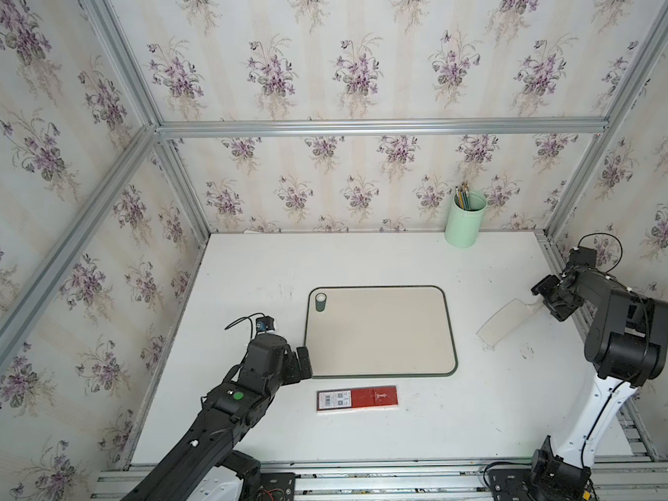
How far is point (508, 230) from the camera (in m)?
1.280
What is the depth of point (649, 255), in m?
0.888
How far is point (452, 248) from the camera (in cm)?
120.4
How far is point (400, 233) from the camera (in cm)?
125.7
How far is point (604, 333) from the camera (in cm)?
56.4
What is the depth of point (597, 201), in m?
1.062
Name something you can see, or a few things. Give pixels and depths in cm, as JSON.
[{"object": "green pencil cup", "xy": [462, 228], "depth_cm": 114.4}, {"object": "pencils in cup", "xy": [461, 197], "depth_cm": 111.0}]
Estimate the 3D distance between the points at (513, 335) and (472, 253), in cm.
32.1
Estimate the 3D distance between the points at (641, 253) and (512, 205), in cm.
39.6
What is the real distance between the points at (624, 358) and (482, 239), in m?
0.712
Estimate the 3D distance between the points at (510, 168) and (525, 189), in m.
0.107
